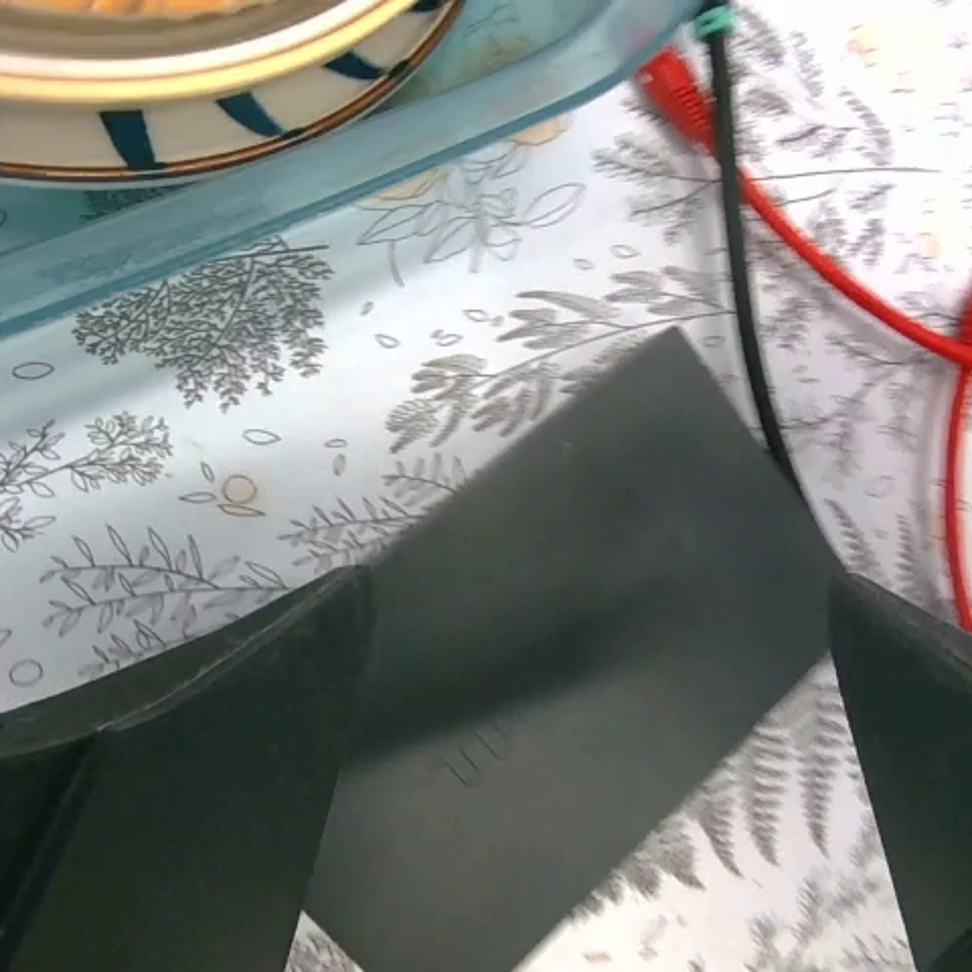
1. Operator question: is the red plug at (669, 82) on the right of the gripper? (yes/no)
Yes.
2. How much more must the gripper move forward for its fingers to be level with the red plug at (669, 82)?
0.156 m.
